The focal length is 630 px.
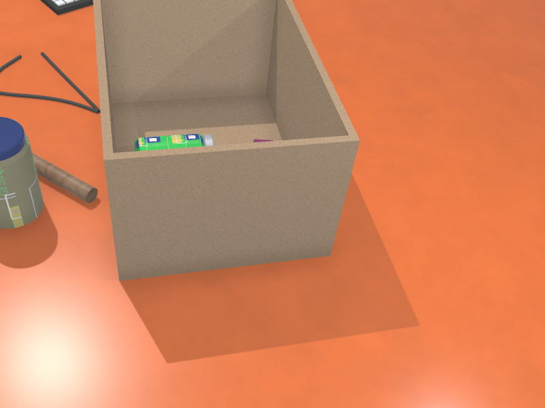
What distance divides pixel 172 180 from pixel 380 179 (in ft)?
1.394

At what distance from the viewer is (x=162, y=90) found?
3.641 ft

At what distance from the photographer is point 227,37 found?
1061 mm

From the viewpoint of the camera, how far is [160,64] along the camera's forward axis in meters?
1.071

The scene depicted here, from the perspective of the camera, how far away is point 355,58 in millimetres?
1289

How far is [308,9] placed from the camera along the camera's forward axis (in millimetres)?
1412

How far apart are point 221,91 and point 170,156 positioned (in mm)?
458

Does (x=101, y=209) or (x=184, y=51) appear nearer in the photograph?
(x=101, y=209)

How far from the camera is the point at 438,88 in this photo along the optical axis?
124.1cm

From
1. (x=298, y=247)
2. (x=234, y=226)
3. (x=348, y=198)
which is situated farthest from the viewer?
(x=348, y=198)

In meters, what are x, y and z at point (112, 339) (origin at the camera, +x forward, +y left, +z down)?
(0.784, 0.200, 0.170)

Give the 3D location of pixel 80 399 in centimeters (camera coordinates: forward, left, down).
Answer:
(72.6, 22.3, 22.7)

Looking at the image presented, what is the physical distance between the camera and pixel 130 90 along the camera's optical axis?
109.4 centimetres

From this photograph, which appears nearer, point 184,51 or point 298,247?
point 298,247

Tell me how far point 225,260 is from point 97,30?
14.36 inches

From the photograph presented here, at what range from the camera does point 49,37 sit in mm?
1235

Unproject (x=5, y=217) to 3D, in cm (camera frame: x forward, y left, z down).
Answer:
(86.7, 36.8, 1.8)

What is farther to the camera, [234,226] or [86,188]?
[86,188]

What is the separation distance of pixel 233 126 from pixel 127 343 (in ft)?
1.483

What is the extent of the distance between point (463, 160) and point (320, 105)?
14.28 inches

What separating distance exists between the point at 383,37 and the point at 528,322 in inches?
28.74

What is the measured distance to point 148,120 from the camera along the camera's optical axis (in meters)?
1.082

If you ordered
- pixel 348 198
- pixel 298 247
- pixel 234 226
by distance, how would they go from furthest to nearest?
pixel 348 198 → pixel 298 247 → pixel 234 226
